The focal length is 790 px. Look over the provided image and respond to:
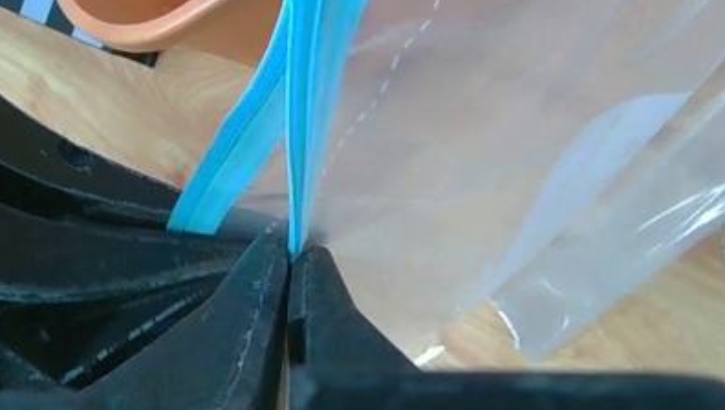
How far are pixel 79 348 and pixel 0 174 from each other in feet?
0.186

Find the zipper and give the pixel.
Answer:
(306, 37)

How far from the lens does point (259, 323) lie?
0.105m

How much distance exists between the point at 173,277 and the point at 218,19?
0.153 metres

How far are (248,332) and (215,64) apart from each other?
17.43 inches

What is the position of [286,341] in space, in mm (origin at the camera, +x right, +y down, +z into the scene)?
(-11, 19, 112)

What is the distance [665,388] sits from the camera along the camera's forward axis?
35 mm

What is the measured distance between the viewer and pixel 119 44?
32.3 cm

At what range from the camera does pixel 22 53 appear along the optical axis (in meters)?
0.632

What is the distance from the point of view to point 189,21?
11.93 inches

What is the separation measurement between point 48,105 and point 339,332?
1.875 feet

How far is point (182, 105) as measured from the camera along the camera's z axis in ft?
1.742

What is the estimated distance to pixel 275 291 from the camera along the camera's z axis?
121mm

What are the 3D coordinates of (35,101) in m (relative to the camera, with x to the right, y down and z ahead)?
(-0.264, -0.084, 0.616)

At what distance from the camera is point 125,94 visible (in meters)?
0.563
